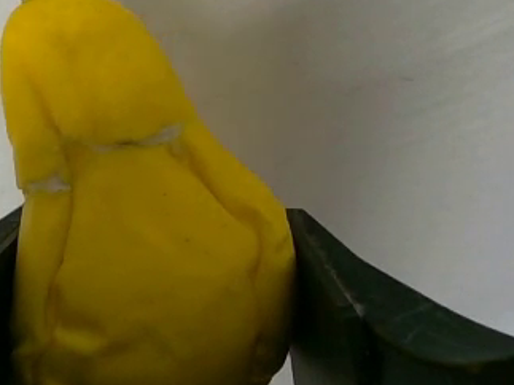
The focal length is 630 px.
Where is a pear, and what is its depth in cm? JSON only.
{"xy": [126, 242], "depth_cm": 10.7}
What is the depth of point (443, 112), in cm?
16.3
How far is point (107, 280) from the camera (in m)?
0.105
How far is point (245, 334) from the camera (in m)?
0.108
